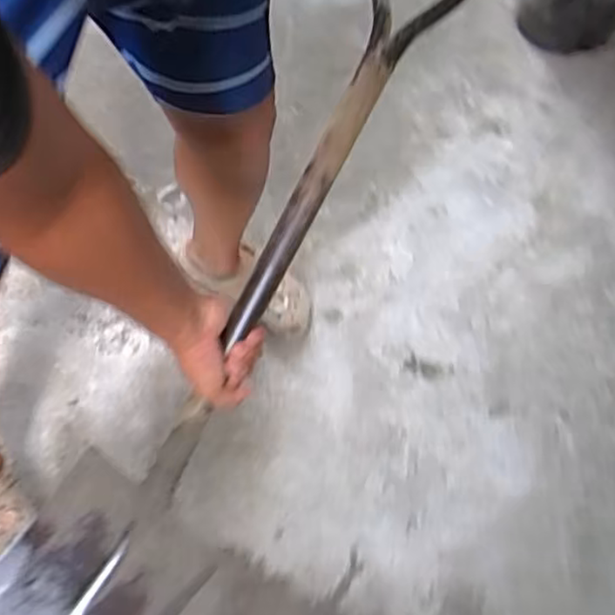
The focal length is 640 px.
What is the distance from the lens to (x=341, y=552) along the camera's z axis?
109.5 cm

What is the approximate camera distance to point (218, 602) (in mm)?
1030

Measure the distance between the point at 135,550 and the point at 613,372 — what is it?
95.7 cm

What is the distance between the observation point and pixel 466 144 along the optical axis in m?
1.47

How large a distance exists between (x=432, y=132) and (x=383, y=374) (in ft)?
1.86

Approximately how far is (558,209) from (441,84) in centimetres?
38.0

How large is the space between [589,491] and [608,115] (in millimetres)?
859

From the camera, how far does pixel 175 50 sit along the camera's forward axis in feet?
2.27

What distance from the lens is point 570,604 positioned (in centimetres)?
110.7

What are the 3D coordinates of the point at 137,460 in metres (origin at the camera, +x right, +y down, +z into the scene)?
(-0.315, 0.282, 1.130)

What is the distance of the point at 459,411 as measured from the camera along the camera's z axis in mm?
1223

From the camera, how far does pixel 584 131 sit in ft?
4.99

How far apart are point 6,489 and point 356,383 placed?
653 millimetres

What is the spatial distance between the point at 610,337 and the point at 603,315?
4.5 centimetres

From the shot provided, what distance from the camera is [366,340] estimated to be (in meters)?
1.27

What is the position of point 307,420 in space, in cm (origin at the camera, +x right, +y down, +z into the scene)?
(-0.7, 21.5, 119.8)

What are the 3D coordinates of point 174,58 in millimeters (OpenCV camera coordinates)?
(-147, -265, 695)

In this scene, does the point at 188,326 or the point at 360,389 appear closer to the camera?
the point at 188,326

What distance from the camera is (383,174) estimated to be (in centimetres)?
141.6
